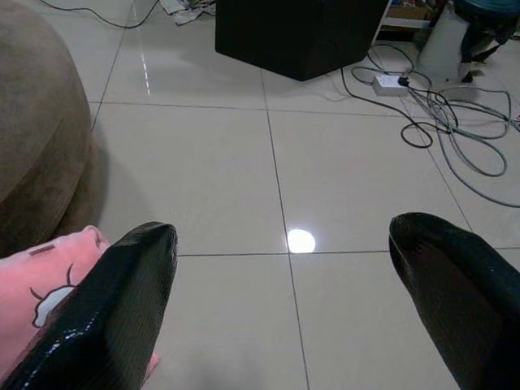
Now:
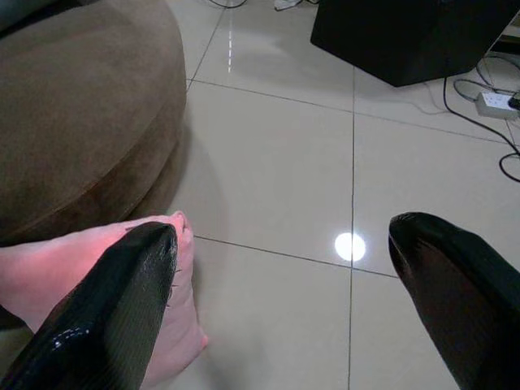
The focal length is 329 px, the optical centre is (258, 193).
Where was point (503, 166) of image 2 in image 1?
[404, 137]
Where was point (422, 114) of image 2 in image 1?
[328, 102]
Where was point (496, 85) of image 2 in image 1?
[386, 68]
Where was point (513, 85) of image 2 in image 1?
[400, 67]
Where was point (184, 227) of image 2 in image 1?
[99, 240]
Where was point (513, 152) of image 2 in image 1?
[410, 123]
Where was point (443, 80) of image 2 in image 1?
[340, 69]
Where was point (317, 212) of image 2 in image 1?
[246, 208]
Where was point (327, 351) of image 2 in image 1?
[277, 336]
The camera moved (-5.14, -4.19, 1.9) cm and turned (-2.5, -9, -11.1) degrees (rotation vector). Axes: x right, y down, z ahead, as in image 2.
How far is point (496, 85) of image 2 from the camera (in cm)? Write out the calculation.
Same point in image 1: (386, 68)
Lens distortion: small
Without the rotation = (386, 68) rotated by (2.5, 9, 11.1) degrees = (479, 75)
Parallax in x = 479 - 496 = -17 px
Pixels from centre = 479 - 258 = 221 px
Depth = (focal length * move right - pixels from centre * move ahead) / parallax = (329 * (-5.14) - 221 * 1.9) / (-17) = (-1691.06 - 419.9) / (-17) = -2110.96 / (-17) = 124.2 cm
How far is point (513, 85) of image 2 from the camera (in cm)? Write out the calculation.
Same point in image 1: (400, 67)
Lens distortion: small
Without the rotation = (400, 67) rotated by (2.5, 9, 11.1) degrees = (496, 76)
Parallax in x = 496 - 513 = -17 px
Pixels from centre = 496 - 258 = 238 px
Depth = (focal length * move right - pixels from centre * move ahead) / parallax = (329 * (-5.14) - 238 * 1.9) / (-17) = (-1691.06 - 452.2) / (-17) = -2143.26 / (-17) = 126.1 cm
